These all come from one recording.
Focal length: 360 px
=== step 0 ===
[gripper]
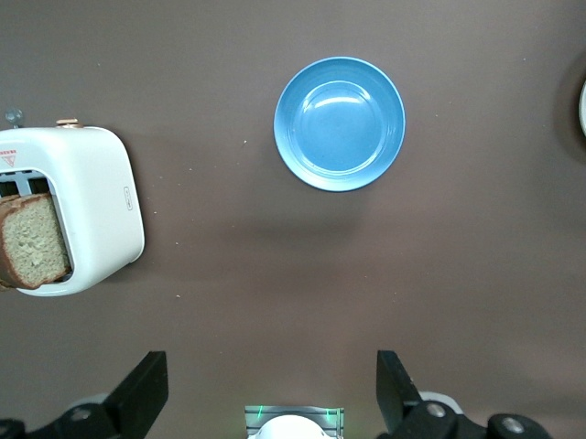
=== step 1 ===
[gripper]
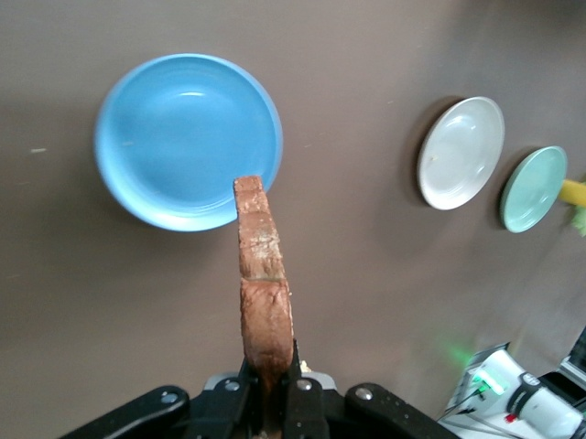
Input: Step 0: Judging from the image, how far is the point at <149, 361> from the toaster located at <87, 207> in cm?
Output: 40.3
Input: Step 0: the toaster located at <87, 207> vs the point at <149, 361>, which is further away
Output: toaster located at <87, 207>
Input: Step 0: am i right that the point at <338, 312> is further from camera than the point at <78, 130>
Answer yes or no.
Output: Yes
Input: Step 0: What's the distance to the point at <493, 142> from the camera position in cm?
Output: 55.6
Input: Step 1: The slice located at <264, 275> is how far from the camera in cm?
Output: 12.9
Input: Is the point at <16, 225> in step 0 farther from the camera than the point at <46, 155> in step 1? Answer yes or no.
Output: Yes
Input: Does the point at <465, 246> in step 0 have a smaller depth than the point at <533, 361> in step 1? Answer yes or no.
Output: Yes
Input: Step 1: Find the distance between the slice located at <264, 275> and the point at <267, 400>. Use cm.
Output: 4.2
